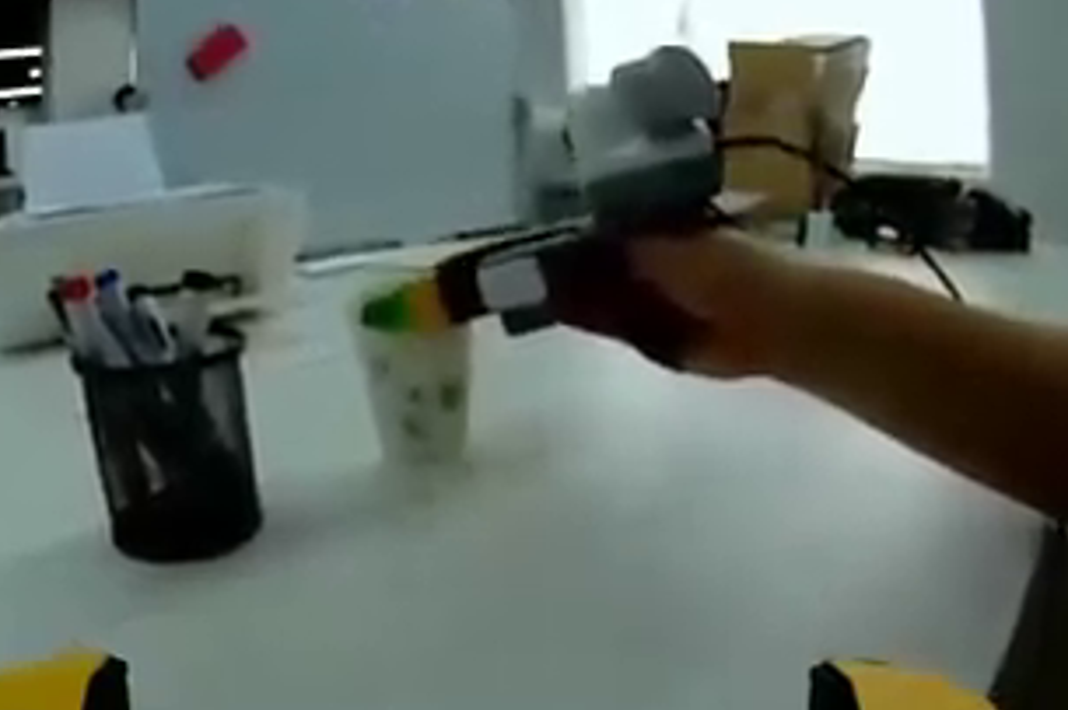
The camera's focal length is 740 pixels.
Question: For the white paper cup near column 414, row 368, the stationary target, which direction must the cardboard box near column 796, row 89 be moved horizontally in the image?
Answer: left

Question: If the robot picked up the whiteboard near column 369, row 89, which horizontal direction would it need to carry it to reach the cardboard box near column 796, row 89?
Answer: right

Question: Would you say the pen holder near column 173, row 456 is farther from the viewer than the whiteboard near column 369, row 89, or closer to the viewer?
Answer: closer

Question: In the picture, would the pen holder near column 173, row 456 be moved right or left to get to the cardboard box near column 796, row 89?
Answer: right

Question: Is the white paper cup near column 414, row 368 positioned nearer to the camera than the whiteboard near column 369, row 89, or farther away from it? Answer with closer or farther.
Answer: closer

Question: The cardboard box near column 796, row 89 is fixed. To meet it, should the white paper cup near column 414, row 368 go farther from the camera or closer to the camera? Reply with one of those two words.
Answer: farther

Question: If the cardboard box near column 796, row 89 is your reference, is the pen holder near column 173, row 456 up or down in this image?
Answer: down

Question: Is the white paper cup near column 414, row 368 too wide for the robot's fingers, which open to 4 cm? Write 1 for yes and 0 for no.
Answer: 1

